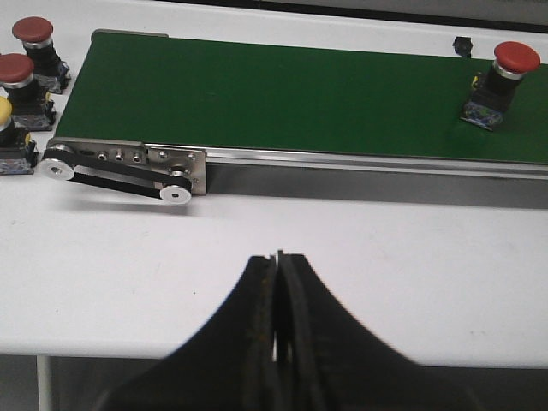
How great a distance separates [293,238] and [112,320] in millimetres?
170

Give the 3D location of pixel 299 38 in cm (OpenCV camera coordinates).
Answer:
(3.4, -20.6, 58.6)

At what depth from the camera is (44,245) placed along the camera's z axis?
37.2 cm

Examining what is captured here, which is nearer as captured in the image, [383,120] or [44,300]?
[44,300]

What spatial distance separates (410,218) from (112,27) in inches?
17.68

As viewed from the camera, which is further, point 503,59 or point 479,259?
point 479,259

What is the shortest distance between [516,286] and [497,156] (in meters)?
0.121

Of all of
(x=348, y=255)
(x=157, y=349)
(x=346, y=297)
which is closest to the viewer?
(x=157, y=349)

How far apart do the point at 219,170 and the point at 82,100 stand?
0.143 metres

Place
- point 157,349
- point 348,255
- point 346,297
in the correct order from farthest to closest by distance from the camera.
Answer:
point 348,255, point 346,297, point 157,349

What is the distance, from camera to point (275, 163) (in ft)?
1.240

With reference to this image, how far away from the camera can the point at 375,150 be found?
380mm

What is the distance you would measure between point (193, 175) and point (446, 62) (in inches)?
11.81

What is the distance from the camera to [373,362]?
0.222ft

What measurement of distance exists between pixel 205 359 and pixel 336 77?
39.8cm

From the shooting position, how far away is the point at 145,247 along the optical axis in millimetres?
379

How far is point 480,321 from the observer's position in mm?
367

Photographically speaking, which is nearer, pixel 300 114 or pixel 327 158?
pixel 327 158

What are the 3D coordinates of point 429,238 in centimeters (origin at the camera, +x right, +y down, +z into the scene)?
(15.1, 5.1, 41.2)

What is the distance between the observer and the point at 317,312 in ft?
0.282

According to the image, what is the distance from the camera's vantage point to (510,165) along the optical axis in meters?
0.387

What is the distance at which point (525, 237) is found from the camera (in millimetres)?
422

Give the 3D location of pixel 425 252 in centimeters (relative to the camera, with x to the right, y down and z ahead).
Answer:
(14.4, 6.3, 40.2)
